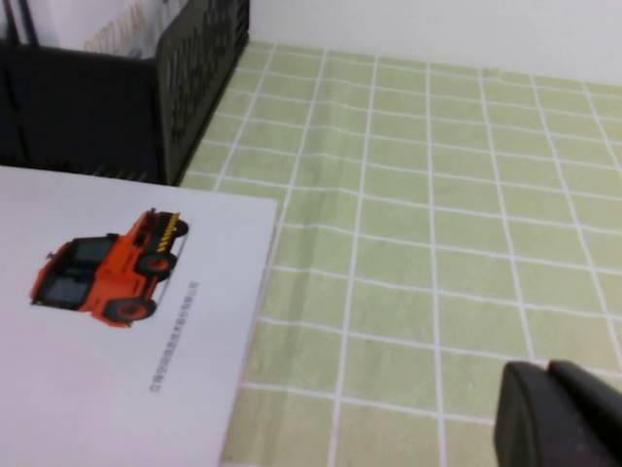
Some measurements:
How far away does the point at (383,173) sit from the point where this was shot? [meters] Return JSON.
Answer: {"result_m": 0.424}
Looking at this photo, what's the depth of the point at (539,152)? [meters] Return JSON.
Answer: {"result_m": 0.467}
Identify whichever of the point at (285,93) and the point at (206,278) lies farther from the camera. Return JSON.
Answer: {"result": "point at (285,93)"}
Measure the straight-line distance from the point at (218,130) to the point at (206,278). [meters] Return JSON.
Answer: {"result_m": 0.168}
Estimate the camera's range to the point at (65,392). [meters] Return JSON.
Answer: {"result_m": 0.254}
